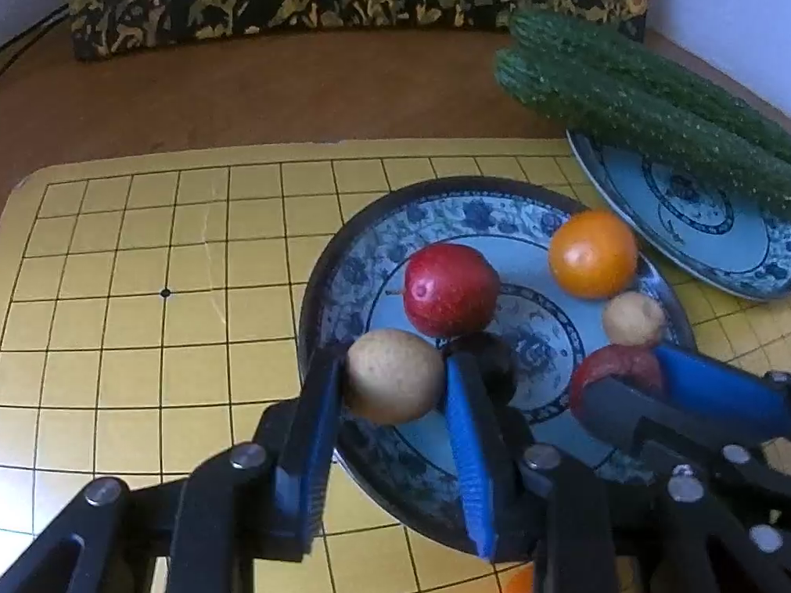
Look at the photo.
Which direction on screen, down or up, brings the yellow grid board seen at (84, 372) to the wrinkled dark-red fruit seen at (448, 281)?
up
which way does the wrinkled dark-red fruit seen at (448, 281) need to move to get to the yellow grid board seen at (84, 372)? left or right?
left
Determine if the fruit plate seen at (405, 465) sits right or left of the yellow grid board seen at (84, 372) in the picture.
right
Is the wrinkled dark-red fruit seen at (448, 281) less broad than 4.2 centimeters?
yes
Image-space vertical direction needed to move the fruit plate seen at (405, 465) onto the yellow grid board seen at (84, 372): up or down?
up
